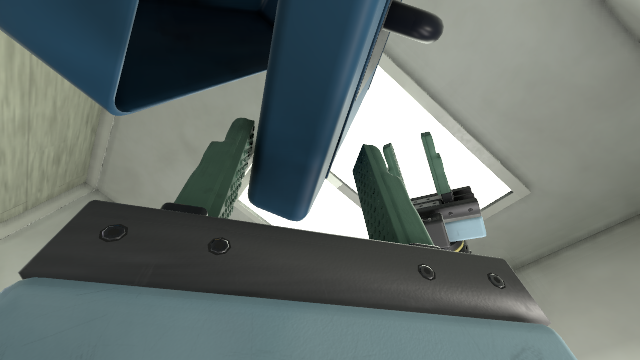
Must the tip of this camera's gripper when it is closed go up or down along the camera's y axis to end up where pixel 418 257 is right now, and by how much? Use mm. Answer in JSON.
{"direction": "down", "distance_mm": 39}

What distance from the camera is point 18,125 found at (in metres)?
1.265

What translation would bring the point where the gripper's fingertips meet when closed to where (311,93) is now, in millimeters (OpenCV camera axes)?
(4, -16, -46)

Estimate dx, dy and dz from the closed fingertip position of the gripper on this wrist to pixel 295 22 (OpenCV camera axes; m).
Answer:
(-0.001, -0.038, -0.057)

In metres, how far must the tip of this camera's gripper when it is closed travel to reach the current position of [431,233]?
0.214

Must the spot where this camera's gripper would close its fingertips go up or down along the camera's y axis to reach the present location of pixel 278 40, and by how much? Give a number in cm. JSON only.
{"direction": "up", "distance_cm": 3.4}

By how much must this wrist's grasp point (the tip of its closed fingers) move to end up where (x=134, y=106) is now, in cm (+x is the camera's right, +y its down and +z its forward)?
(-10.3, -2.5, 0.6)

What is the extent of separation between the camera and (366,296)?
0.057m

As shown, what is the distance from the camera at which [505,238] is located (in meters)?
1.405

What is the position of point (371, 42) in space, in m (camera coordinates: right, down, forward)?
(0.024, -0.065, 0.125)

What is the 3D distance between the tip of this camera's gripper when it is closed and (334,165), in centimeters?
128.5

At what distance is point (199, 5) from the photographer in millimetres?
307

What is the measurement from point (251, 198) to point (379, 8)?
0.340 ft

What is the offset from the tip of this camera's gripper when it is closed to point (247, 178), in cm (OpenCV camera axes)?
(-43.0, 1.0, 144.4)

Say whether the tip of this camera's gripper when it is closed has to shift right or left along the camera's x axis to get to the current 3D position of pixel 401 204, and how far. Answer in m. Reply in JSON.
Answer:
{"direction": "right", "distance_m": 0.041}

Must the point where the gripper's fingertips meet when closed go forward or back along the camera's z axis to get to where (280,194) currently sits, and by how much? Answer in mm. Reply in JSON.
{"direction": "back", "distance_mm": 18}

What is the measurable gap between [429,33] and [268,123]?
11.3 centimetres

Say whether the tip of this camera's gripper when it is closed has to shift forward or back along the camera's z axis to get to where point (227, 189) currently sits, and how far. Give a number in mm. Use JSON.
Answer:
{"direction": "back", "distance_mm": 59}

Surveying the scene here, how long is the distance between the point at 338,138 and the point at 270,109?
52 millimetres

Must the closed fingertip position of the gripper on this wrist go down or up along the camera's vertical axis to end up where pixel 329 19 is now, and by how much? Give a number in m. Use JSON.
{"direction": "up", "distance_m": 0.037}
